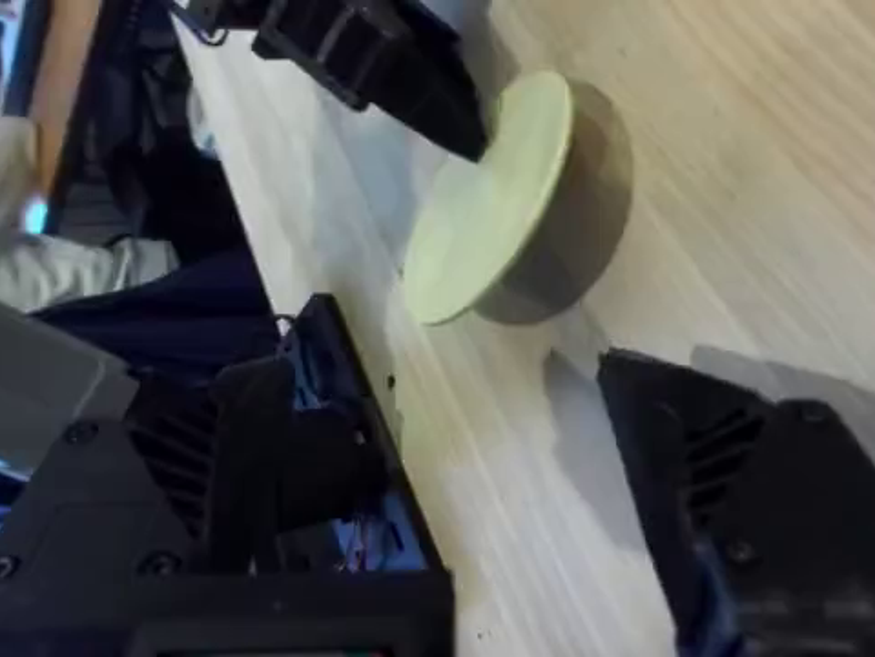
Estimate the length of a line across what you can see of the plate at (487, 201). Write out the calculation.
Actual size ≈ 11.2 cm
Opposite edges: (412, 313), (565, 83)
Apparent size = sqrt((565 - 412)^2 + (313 - 83)^2) = 276 px
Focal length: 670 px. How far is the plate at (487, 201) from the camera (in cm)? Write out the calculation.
Depth = focal length * actual size / apparent size = 670 * 11.2 / 276 = 27.2 cm
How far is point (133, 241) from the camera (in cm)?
144.2
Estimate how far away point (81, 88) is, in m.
1.175
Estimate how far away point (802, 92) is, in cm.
21.0
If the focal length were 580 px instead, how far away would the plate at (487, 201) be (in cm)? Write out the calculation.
Depth = focal length * actual size / apparent size = 580 * 11.2 / 276 = 23.5 cm
